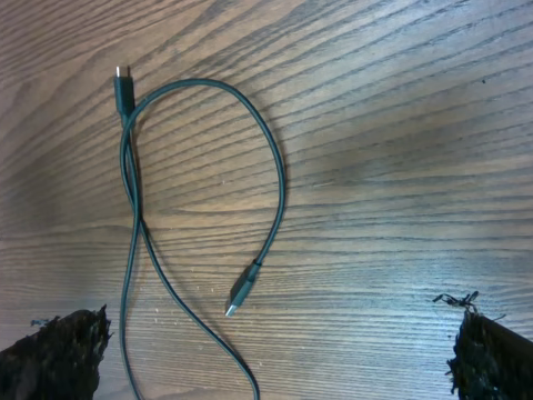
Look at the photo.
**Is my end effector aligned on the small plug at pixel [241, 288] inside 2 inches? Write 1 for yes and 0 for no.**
0

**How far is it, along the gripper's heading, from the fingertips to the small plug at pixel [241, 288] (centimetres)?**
The small plug at pixel [241, 288]: 13.0 centimetres.

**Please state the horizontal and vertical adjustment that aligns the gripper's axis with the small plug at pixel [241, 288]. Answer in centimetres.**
Move 3.1 centimetres to the left and 9.0 centimetres down.

